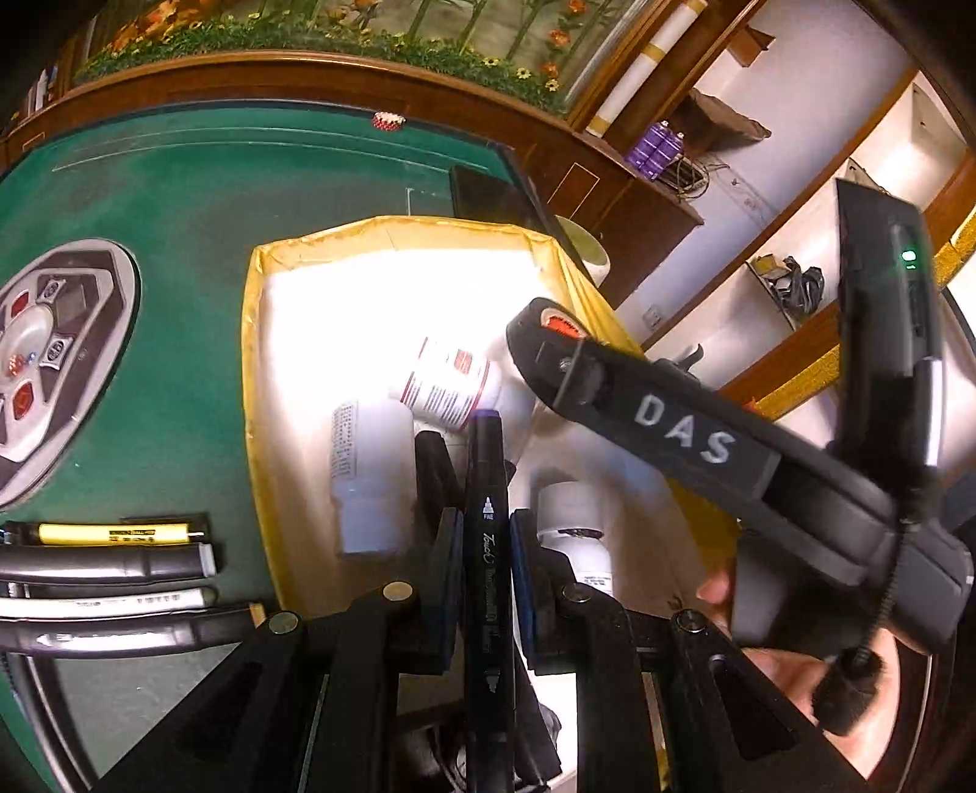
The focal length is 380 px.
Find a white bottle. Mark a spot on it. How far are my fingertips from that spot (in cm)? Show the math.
Where the fingertips would meet: pixel (481, 518), depth: about 13.1 cm
White bottle: pixel (374, 463), depth: about 12.8 cm
Ahead = object depth - fingertip depth = 12.8 - 13.1 = -0.3 cm
Right of the fingertips: about -3.8 cm
Down from the fingertips: about -2.0 cm
Distance = sqrt(ahead^2 + right^2 + down^2) = sqrt((-0.3)^2 + (-3.8)^2 + (-2.0)^2) = 4.3 cm
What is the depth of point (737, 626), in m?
0.082
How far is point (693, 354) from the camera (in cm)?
113.0
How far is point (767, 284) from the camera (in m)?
0.770
